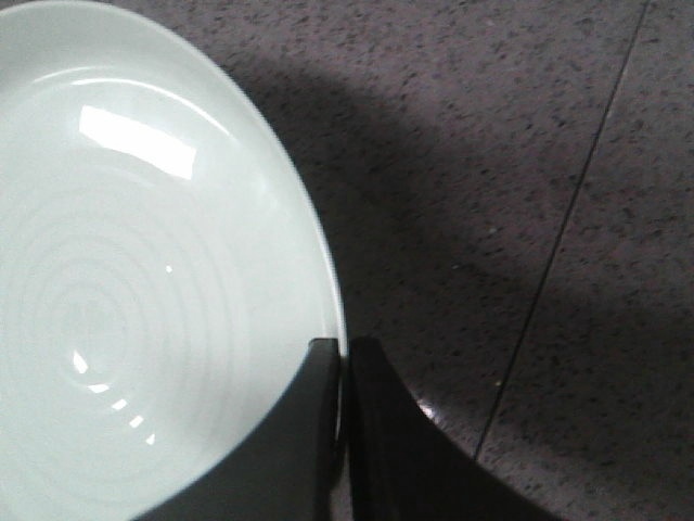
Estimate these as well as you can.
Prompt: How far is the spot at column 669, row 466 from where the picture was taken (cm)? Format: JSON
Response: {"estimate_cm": 19.5}

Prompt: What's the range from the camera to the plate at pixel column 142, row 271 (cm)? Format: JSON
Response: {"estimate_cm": 14.9}

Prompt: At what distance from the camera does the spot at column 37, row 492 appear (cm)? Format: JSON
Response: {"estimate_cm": 15.3}

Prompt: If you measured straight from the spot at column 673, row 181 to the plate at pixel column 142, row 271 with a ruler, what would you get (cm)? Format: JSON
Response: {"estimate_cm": 18.9}

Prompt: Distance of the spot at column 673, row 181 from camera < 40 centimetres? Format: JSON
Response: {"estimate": true}

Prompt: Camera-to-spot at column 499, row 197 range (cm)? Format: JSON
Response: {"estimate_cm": 21.4}

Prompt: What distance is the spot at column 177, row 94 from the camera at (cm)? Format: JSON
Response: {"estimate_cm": 14.5}

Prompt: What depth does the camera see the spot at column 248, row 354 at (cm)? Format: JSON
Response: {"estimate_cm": 14.0}

